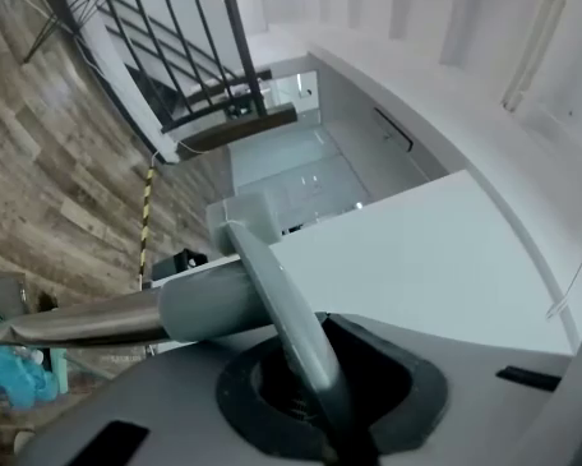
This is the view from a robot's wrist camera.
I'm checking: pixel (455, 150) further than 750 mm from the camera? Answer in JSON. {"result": true}
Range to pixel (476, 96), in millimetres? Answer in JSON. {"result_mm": 1177}
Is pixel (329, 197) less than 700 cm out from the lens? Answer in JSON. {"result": true}
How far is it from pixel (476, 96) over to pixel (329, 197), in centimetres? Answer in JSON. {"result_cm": 270.8}
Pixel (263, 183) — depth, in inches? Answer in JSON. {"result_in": 152.6}
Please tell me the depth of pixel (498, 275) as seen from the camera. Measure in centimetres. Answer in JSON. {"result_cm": 63.3}
